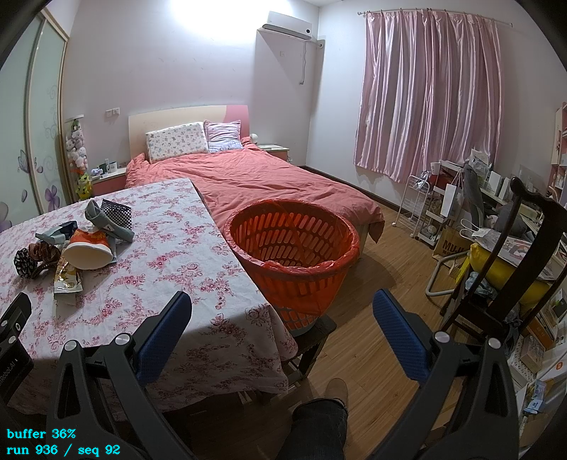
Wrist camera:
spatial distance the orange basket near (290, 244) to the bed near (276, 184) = 89 centimeters
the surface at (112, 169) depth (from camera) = 174 centimeters
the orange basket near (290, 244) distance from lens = 60 centimeters
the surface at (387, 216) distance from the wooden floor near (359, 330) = 158 centimeters
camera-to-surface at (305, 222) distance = 58 centimeters
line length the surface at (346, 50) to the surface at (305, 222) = 303 centimeters
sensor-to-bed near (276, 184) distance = 142 centimeters
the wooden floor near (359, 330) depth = 97 centimeters
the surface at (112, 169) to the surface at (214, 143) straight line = 119 centimeters
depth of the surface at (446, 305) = 102 centimeters
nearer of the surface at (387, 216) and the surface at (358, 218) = the surface at (358, 218)
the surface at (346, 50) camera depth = 215 centimeters
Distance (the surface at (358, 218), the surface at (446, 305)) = 80 centimeters
